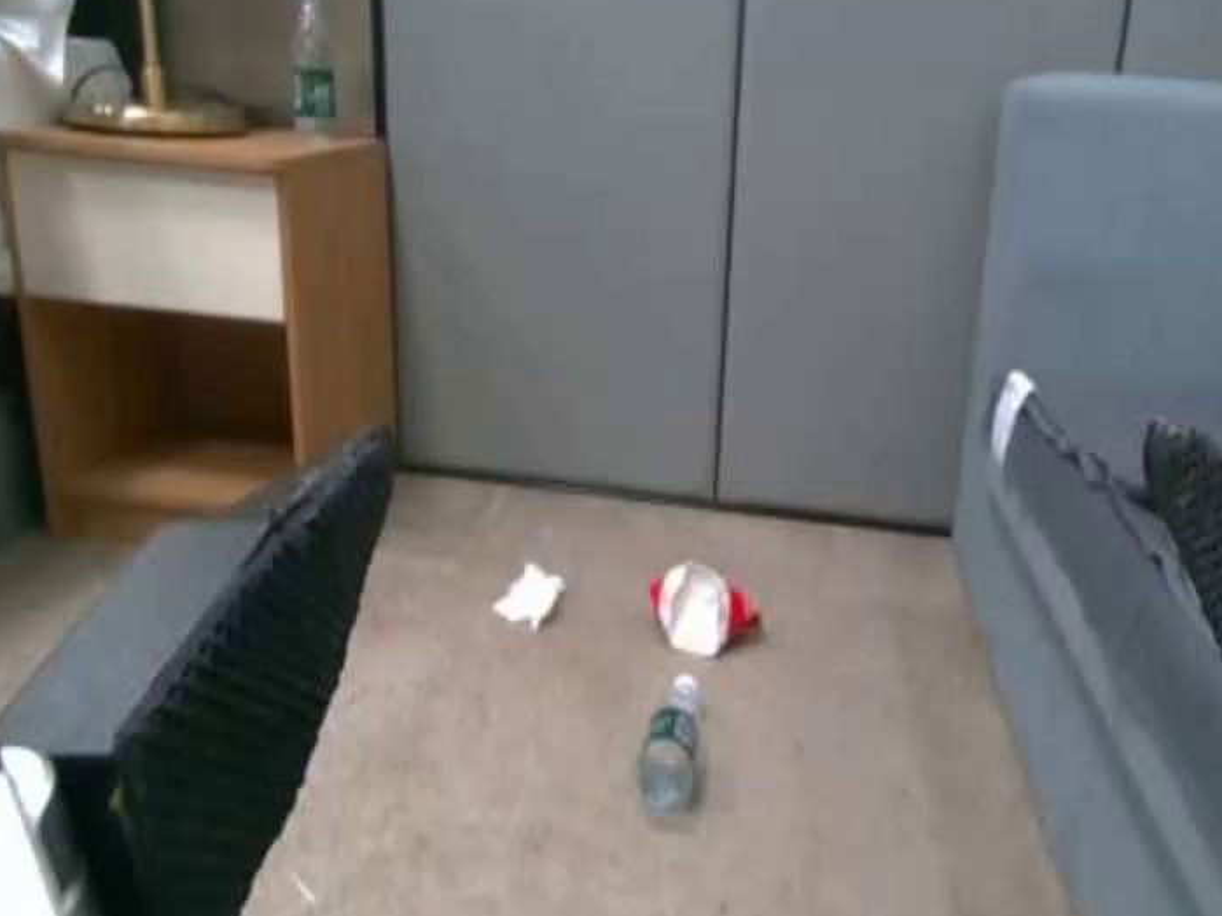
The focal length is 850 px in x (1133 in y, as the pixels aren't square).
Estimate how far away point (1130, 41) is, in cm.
112.3
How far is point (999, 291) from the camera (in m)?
1.097
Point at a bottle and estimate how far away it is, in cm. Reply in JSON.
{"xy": [672, 738], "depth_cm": 83.3}
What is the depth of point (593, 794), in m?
0.818
